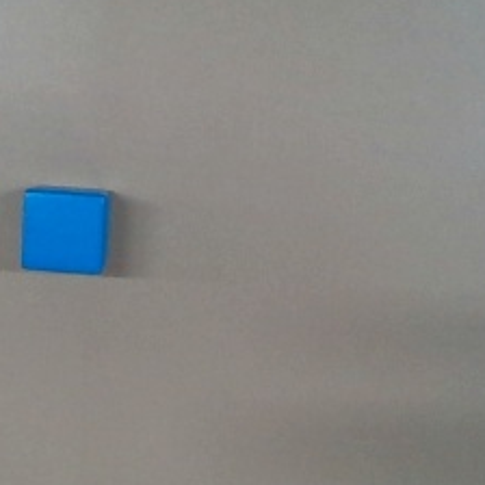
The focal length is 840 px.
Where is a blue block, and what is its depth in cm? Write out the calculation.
Position in the image: (61, 217)
Opposite edges: (22, 227), (108, 233)
Size in the image = √((108 − 22)² + (233 − 227)²) = 86 px
Physical size ≈ 5.3 cm
Depth = focal length × physical size ÷ size in the image = 840 × 5.3 ÷ 86 = 51.8 cm
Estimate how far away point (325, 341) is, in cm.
57.2
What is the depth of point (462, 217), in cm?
55.6
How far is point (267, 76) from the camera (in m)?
0.544
